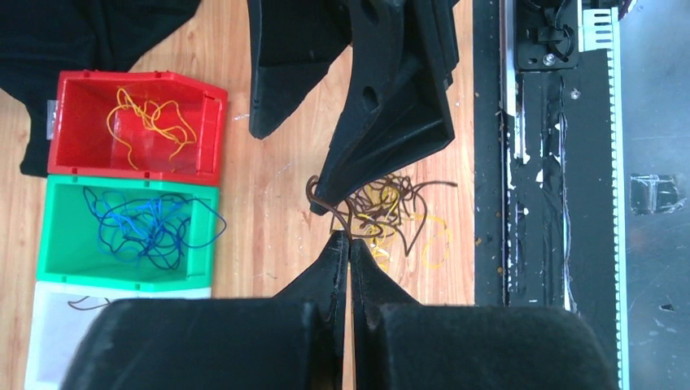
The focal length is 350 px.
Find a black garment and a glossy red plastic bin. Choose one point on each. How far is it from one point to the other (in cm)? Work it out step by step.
Black garment: pixel (61, 34), depth ≈ 41.5 cm
Glossy red plastic bin: pixel (87, 152), depth ≈ 43.1 cm
Gap in the image plane ≈ 14.0 cm
Depth gap = 43.1 − 41.5 = 1.6 cm
Straight-line distance = √(gap in the image plane² + depth gap²) = √(14.0² + 1.6²) = 14.1 cm
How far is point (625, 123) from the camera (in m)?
0.403
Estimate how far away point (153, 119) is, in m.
0.420
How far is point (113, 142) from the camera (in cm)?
46.9
